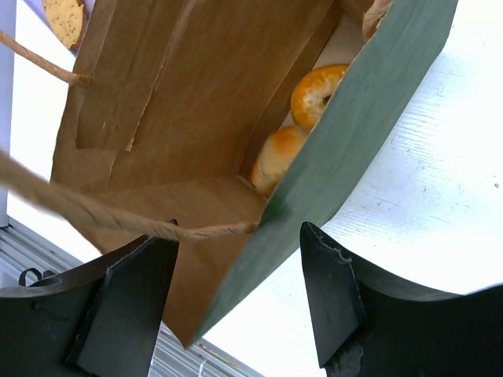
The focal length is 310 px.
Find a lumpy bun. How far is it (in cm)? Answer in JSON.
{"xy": [277, 161], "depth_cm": 30.8}
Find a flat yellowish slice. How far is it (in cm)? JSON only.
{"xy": [67, 19], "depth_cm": 50.0}
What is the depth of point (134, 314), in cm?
9.6
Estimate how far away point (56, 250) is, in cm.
63.7
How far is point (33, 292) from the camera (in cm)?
6.2
